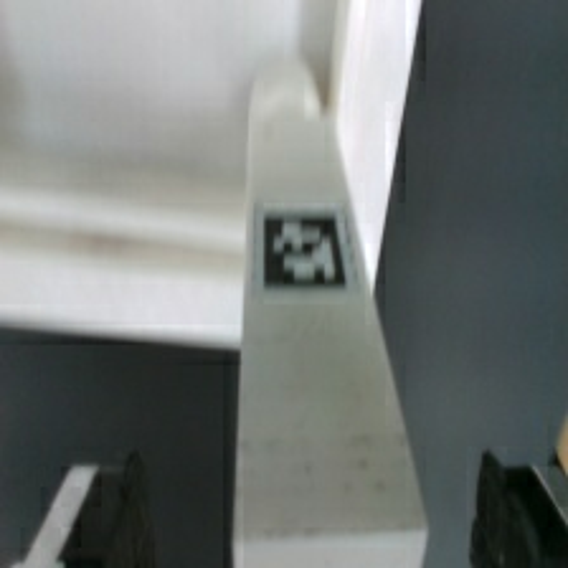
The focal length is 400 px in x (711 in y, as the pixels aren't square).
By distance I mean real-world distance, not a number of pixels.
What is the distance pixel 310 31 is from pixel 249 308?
0.350ft

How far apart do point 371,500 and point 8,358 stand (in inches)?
8.97

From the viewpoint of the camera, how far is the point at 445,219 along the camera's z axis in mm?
213

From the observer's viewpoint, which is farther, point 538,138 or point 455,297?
point 455,297

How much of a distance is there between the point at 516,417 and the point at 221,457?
18.8cm

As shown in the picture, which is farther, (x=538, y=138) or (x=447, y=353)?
(x=447, y=353)

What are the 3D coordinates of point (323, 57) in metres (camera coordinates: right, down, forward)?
(0.016, -0.057, 0.183)

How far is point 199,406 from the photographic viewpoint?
240 mm

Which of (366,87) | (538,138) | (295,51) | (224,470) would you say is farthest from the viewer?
(224,470)

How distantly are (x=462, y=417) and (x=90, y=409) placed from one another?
0.228 m

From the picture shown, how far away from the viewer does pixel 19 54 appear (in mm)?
176

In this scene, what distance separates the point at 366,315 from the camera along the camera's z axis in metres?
0.097

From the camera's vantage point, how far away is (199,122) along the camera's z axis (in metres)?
0.189

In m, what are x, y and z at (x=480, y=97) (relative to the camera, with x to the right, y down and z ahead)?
(0.093, -0.049, 0.194)

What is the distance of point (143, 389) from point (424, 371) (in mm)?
167

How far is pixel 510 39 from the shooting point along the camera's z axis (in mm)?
187

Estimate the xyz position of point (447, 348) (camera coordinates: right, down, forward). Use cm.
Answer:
(9.5, 2.3, 23.8)

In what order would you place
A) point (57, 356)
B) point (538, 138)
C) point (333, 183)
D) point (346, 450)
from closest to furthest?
point (346, 450)
point (333, 183)
point (538, 138)
point (57, 356)

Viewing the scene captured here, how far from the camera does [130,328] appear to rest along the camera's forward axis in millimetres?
189

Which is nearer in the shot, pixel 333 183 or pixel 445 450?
pixel 333 183

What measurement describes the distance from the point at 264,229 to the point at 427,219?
125 mm

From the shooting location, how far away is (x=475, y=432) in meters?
0.259

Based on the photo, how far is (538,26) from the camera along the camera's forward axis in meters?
0.186
